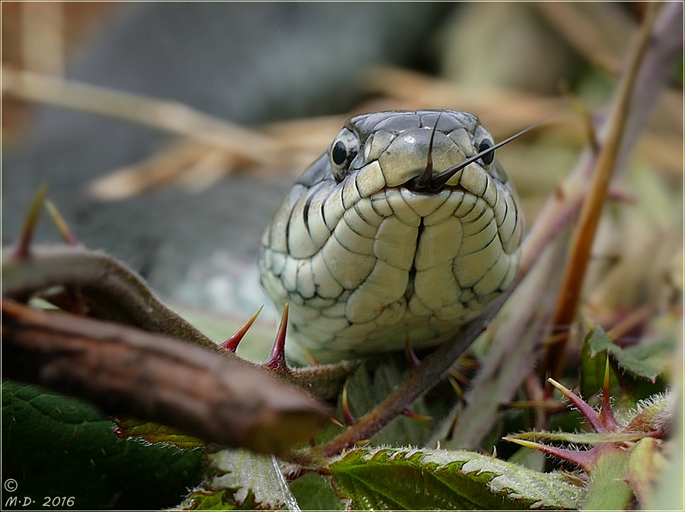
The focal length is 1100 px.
(1) distance from camera to the red thorn at (564,452)?
Solution: 89 mm
(2) distance camera the thorny stem at (131,303)
Solution: 88 mm
(3) how much further back is the point at (451,290) compared to the point at (28,268)
Solution: 29 mm
(4) How far does the camera sit from the point at (412,320)?
Solution: 110 mm
(5) Estimate depth: the point at (87,385).
Solution: 68 mm
